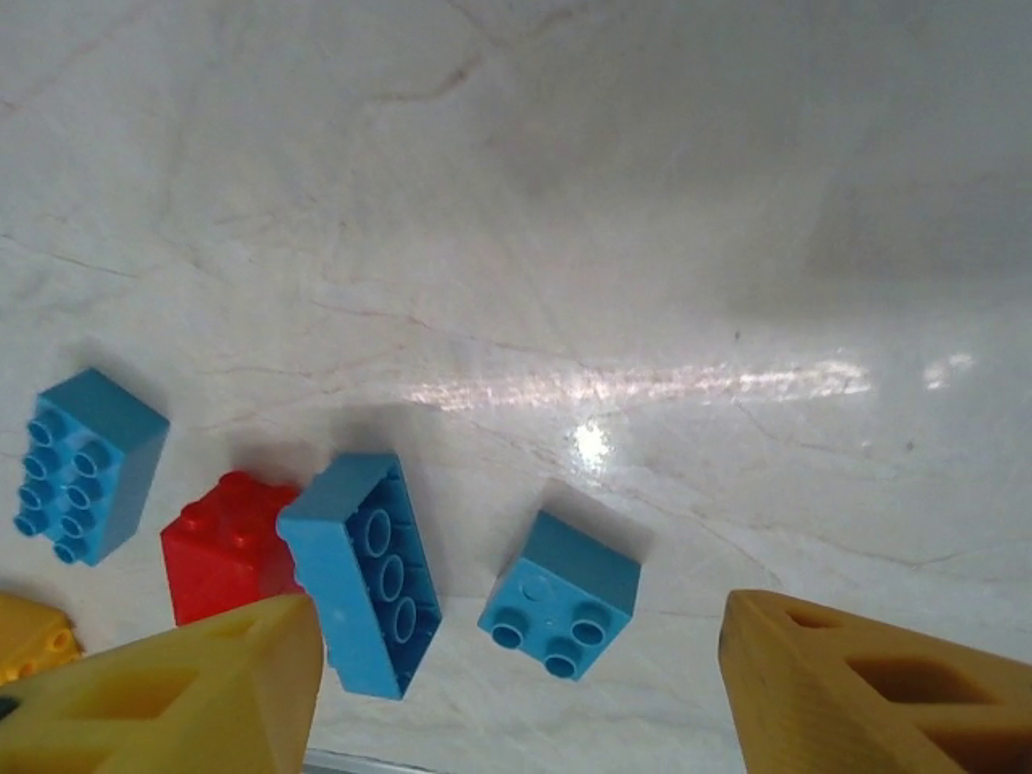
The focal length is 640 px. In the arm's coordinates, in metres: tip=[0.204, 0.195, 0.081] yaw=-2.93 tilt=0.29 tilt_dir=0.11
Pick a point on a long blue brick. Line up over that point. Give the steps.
Long blue brick: pixel (363, 573)
Spot straight below the gripper: (600, 414)
Gap right in the image ~ -0.060 m
Gap up in the image ~ -0.046 m
Image right, in the arm's axes = (cos(yaw), sin(yaw)) = (cos(-2.93), sin(-2.93)) = (-0.978, -0.210)
Image up, in the arm's axes = (-sin(yaw), cos(yaw)) = (0.210, -0.978)
Move = gap right * image right + gap up * image up = -0.060 * (-0.978, -0.210) + (-0.046) * (0.210, -0.978) = (0.049, 0.058) m
Target = tip + move = (0.204, 0.195) + (0.049, 0.058) = (0.253, 0.253) m
Distance to move = sqrt(0.049**2 + 0.058**2) = 0.076 m
Lined up before moving (within 0.02 m)? 0.076 >= 0.02, so no
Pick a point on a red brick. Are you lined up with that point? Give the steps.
Red brick: pixel (224, 545)
Spot straight below the gripper: (600, 414)
Gap right in the image ~ -0.100 m
Gap up in the image ~ -0.041 m
Image right, in the arm's axes = (cos(yaw), sin(yaw)) = (cos(-2.93), sin(-2.93)) = (-0.978, -0.210)
Image up, in the arm's axes = (-sin(yaw), cos(yaw)) = (0.210, -0.978)
Move = gap right * image right + gap up * image up = -0.100 * (-0.978, -0.210) + (-0.041) * (0.210, -0.978) = (0.089, 0.061) m
Target = tip + move = (0.204, 0.195) + (0.089, 0.061) = (0.293, 0.256) m
Distance to move = sqrt(0.089**2 + 0.061**2) = 0.108 m
Lined up (within 0.02 m)? 0.108 >= 0.02, so no
